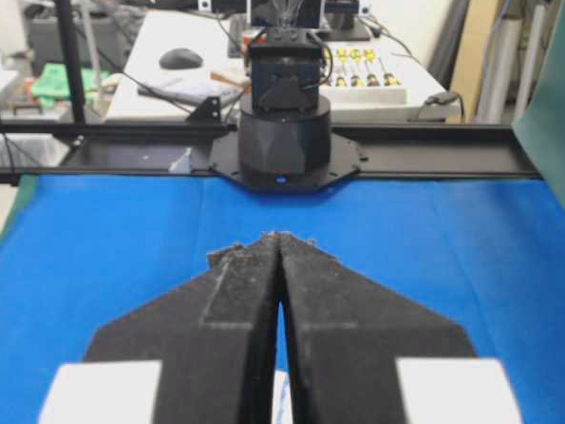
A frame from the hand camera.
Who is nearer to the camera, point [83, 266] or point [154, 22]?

point [83, 266]

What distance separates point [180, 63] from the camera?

about 47.7 inches

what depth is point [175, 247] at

about 25.1 inches

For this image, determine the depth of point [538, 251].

about 25.7 inches

